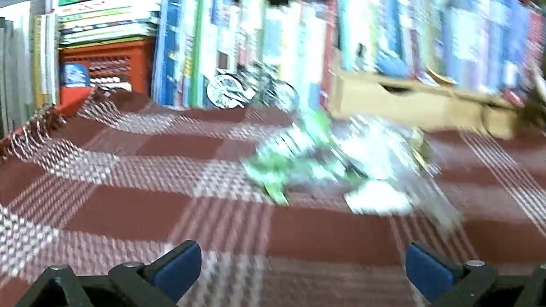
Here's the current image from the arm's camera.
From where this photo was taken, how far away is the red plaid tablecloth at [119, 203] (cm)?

The distance between the lens and the red plaid tablecloth at [119, 203] is 30.7cm.

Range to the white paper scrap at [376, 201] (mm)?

Along the camera's viewing axis, the white paper scrap at [376, 201] is 344mm out.

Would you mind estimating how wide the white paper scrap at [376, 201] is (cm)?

The true width of the white paper scrap at [376, 201] is 3.6cm.

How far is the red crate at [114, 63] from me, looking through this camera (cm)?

The camera sees the red crate at [114, 63] at a depth of 57.5cm.

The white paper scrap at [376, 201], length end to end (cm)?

The longest visible dimension of the white paper scrap at [376, 201] is 7.1cm.

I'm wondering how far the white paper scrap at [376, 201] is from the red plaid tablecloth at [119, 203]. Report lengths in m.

The white paper scrap at [376, 201] lies at a distance from the red plaid tablecloth at [119, 203] of about 0.267m.

